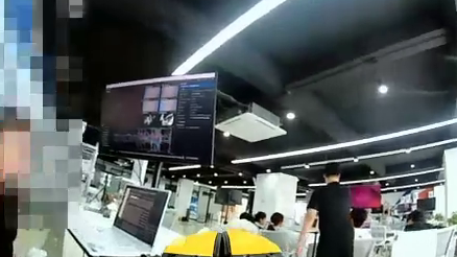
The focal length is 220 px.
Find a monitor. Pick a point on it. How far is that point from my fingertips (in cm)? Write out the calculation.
Where the fingertips would meet: at (239, 221), depth ≈ 12.8 cm
Monitor: at (161, 118), depth ≈ 87.0 cm
Ahead = object depth - fingertip depth = 87.0 - 12.8 = 74.2 cm
Right of the fingertips ≈ -25.5 cm
Down from the fingertips ≈ -10.7 cm
Distance = √(ahead² + right² + down²) = √(74.2² + (-25.5)² + (-10.7)²) = 79.2 cm
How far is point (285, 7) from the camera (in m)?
1.944
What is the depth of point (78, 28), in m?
2.387
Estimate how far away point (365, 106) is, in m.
3.033
